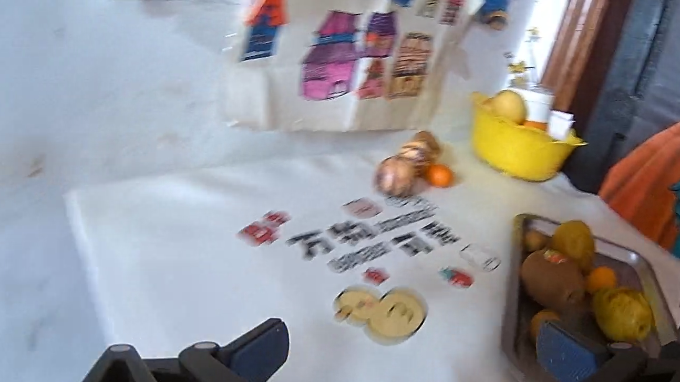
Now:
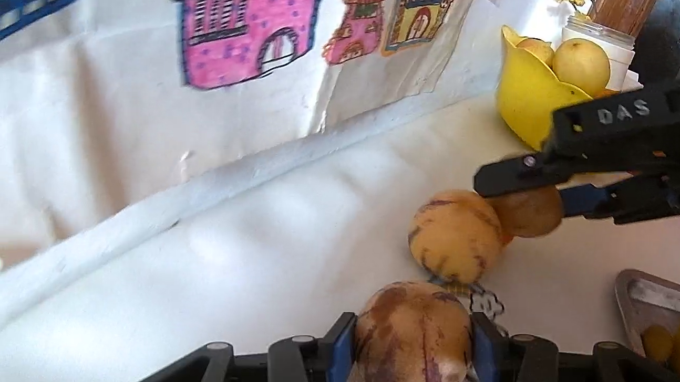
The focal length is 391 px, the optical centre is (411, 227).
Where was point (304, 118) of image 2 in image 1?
[346, 122]
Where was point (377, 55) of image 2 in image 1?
[383, 98]
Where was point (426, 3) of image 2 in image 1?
[409, 74]
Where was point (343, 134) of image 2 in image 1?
[367, 139]
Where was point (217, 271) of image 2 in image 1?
[302, 170]
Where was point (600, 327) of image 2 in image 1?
[497, 230]
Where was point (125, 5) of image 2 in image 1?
[286, 61]
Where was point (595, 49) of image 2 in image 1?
[513, 94]
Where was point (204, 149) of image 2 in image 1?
[305, 121]
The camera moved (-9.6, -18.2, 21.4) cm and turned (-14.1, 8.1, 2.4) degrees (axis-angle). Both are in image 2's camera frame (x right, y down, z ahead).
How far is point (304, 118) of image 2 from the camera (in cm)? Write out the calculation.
In image 1: (346, 122)
Lens distortion: too large to triangulate
Depth by eye ≈ 20.9 cm
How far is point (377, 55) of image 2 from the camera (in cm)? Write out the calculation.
In image 1: (383, 98)
Lens distortion: too large to triangulate
Depth by eye ≈ 23.3 cm
